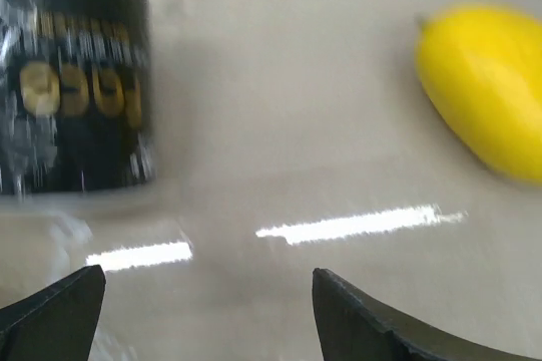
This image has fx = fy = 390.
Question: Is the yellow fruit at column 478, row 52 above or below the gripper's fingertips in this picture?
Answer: above

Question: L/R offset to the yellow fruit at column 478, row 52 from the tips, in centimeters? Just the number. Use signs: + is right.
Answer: +13.3

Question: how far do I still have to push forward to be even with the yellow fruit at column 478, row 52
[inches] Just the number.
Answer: 4.1

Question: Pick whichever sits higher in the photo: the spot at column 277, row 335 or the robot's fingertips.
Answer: the robot's fingertips

